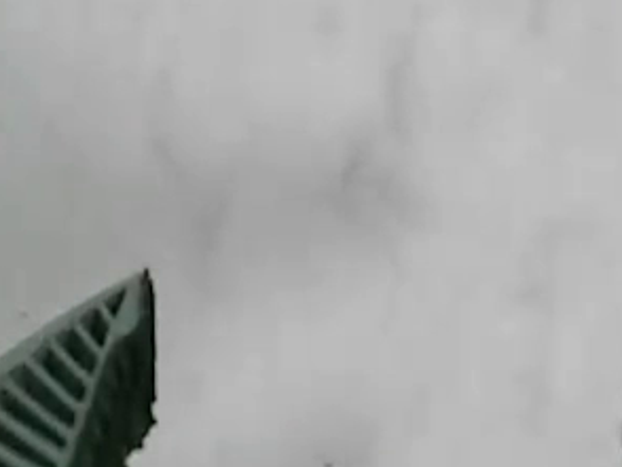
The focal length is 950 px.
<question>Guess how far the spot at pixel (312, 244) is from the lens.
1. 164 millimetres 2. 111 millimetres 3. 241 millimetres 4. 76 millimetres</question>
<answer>1</answer>
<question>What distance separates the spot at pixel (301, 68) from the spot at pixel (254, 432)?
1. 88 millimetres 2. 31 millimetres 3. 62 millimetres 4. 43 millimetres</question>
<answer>3</answer>
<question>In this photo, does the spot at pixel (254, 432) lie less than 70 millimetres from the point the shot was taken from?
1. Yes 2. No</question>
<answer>2</answer>
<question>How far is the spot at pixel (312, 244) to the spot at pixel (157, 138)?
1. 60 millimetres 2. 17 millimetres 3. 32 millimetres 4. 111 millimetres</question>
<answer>3</answer>
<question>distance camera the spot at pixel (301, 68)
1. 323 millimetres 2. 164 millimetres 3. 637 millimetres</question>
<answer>2</answer>
